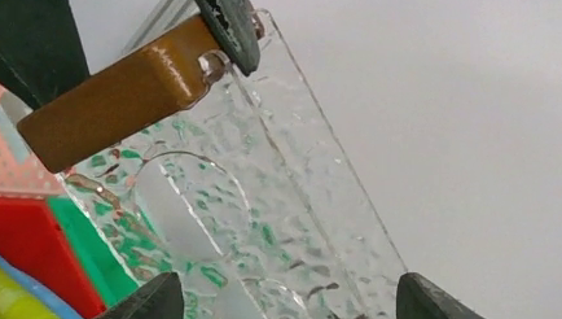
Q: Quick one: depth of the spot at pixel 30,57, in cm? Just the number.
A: 18.4
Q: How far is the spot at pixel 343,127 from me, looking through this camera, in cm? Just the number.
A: 66.6
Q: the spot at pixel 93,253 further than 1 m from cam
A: No.
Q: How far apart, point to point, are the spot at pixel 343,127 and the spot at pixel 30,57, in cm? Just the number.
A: 50.6
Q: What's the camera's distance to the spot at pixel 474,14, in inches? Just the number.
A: 23.9
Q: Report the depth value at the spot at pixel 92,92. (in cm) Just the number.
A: 16.0
